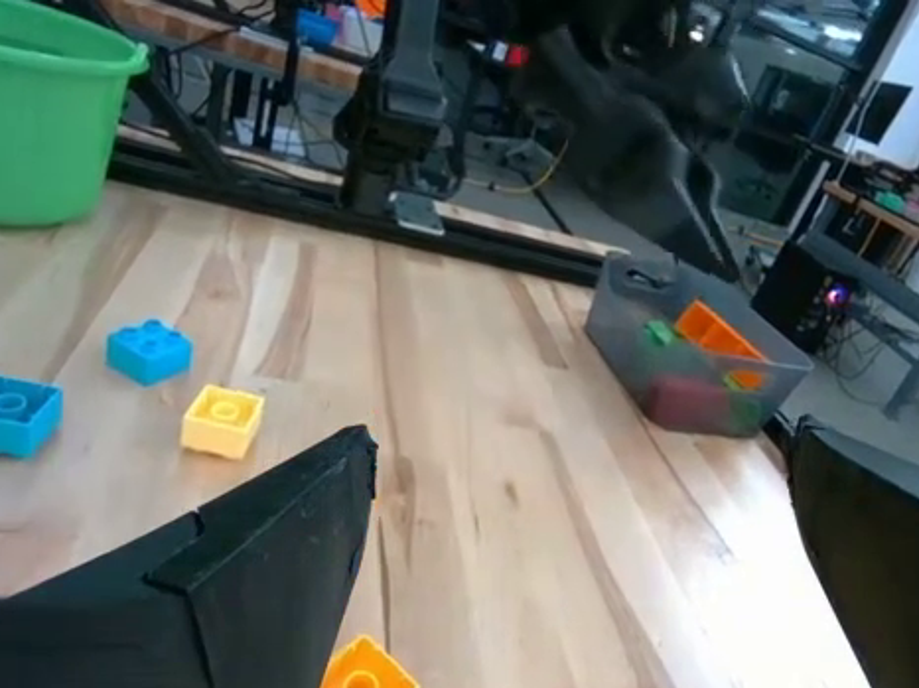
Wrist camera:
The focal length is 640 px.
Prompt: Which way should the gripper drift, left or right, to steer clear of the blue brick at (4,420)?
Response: Right

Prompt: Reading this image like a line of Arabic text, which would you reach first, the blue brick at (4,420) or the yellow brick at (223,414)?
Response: The yellow brick

